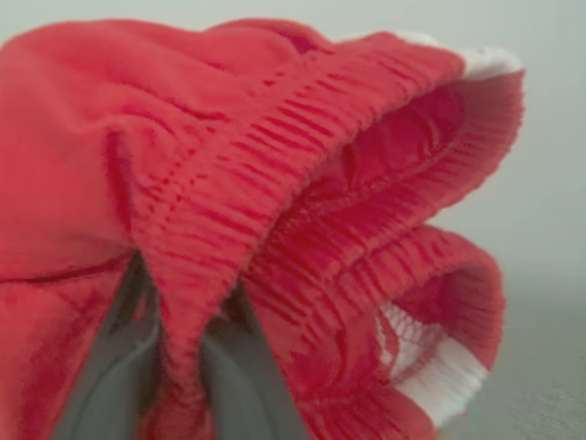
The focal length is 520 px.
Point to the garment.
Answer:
(86, 189)

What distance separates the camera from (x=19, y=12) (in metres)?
0.472

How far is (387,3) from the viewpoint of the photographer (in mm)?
425

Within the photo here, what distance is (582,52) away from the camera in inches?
16.79

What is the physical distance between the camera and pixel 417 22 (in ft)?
1.415

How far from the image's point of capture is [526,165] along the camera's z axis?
48.6 centimetres

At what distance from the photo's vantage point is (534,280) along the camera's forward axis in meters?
0.554

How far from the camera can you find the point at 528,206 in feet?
1.664
